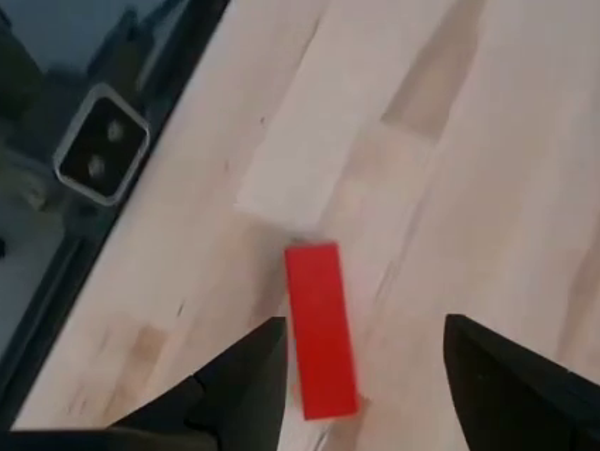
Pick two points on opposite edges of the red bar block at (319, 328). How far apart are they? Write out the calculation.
True span ≈ 7.8 cm
Edge pixels: (307, 243), (332, 419)
Apparent span = √((332 − 307)² + (419 − 243)²) = 178 px
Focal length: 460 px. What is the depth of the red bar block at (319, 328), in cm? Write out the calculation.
Depth = focal length × true span ÷ apparent span = 460 × 7.8 ÷ 178 = 20.2 cm
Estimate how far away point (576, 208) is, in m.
0.217
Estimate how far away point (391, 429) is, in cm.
20.6
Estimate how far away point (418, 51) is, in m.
0.236
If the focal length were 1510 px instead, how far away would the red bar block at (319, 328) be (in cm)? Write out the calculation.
Depth = focal length × true span ÷ apparent span = 1510 × 7.8 ÷ 178 = 66.2 cm
